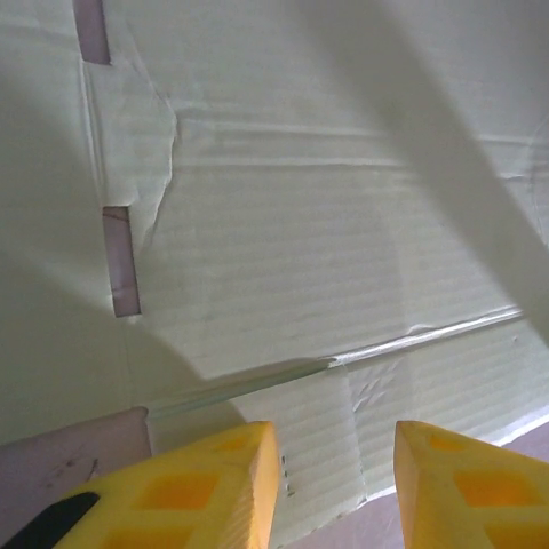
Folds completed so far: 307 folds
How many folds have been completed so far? 307 folds
How far would the fingers have to move in a straight line to touch the creased card seen at [336, 205]? In centimetres, please. 5.3
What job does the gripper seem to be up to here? Possibly handling flattened cardboard
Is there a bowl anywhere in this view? No, there is no bowl in view.
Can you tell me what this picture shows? Two yellow gripper fingers point towards a pale, creased sheet of cardboard with slots cut in it, lying on a pinkish surface with shadows across it.
